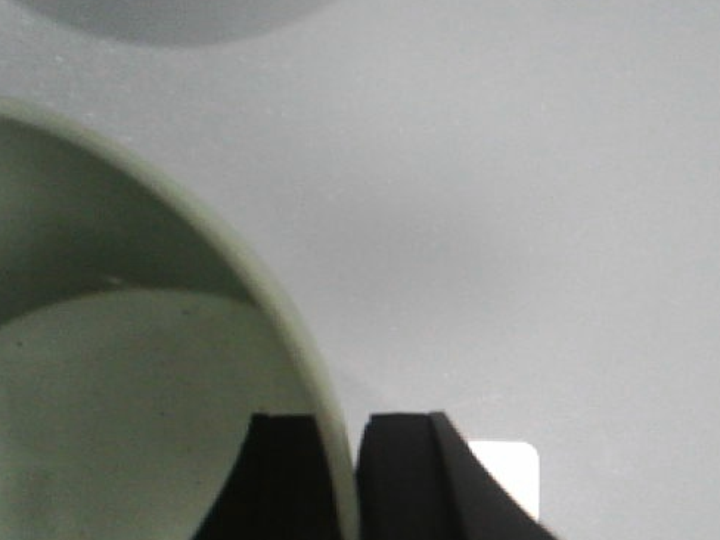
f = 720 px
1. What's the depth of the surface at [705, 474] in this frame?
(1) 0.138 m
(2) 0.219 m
2
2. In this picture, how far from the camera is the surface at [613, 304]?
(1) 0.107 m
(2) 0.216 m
2
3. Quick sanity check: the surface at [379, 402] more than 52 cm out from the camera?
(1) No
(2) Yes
1
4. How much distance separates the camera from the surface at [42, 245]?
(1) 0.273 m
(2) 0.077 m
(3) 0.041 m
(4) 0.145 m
4
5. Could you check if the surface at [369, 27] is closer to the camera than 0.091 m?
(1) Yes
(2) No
2
